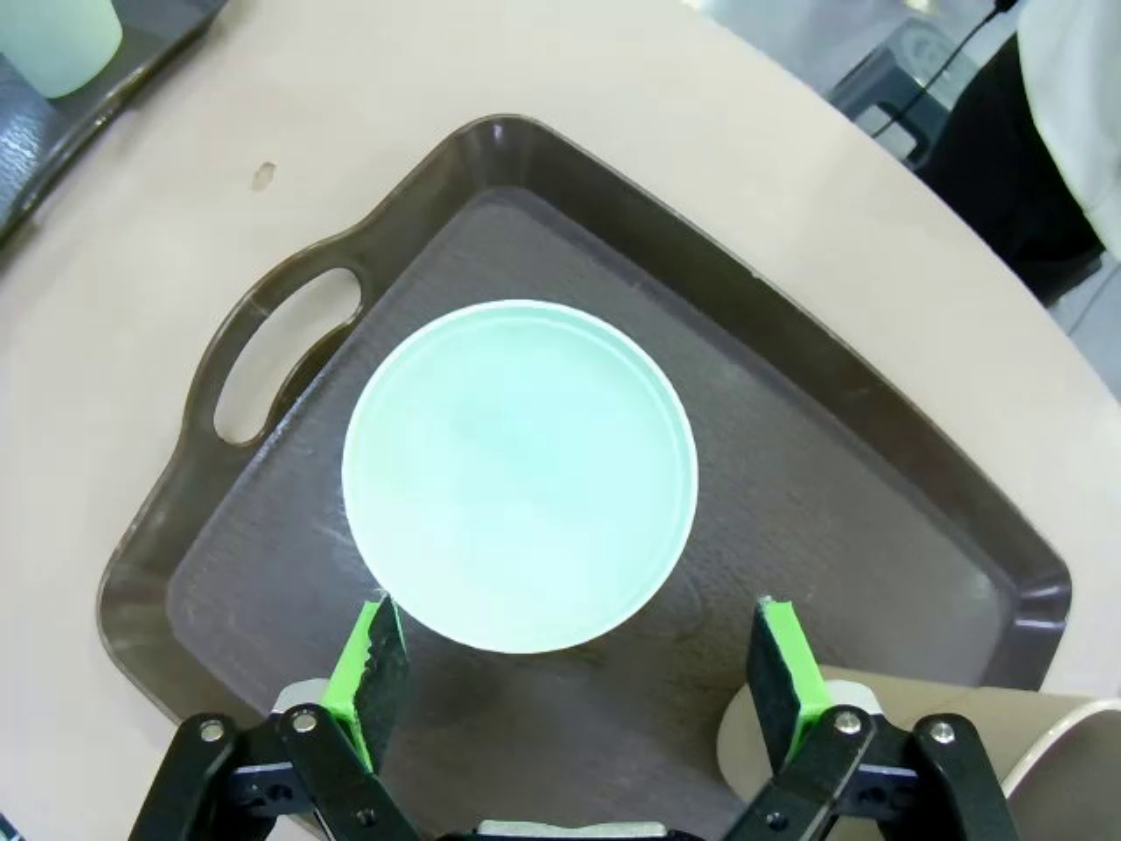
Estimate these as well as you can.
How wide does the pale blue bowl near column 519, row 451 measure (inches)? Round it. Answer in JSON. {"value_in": 4}
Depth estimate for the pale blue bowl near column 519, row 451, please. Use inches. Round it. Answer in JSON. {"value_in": 8}
